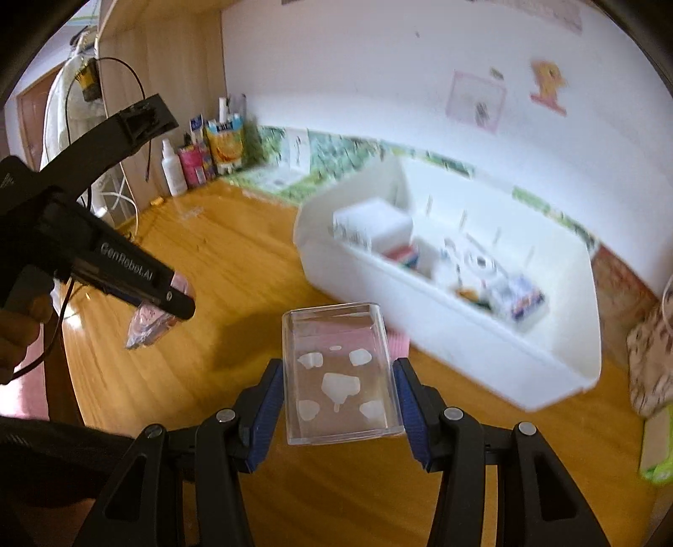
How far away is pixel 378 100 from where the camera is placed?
305 millimetres

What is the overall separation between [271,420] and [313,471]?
12.0 centimetres

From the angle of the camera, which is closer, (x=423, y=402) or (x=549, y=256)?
(x=423, y=402)

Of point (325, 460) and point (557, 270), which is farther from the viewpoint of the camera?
point (557, 270)

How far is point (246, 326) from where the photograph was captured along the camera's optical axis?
0.253 meters

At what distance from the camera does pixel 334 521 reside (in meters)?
0.139

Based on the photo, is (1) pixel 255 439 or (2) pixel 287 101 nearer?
(1) pixel 255 439

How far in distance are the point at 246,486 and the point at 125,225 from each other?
1.826ft

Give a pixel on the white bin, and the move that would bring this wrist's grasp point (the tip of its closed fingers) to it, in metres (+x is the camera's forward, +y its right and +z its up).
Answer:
(458, 336), offset (0.056, 0.090, 0.006)

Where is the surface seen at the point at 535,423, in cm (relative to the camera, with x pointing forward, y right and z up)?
(17.8, 19.0, -12.3)

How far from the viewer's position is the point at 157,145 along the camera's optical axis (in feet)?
1.245

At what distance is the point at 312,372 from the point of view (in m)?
0.114

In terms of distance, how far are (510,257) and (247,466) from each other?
1.312ft

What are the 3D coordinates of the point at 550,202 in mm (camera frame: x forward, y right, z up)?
(245, 281, 127)

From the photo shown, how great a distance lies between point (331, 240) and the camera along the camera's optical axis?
0.673 feet

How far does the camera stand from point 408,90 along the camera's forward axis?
269 millimetres

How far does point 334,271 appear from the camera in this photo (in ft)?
0.770

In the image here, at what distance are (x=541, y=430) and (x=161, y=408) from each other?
36.9 centimetres

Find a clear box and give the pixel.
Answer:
(338, 374)
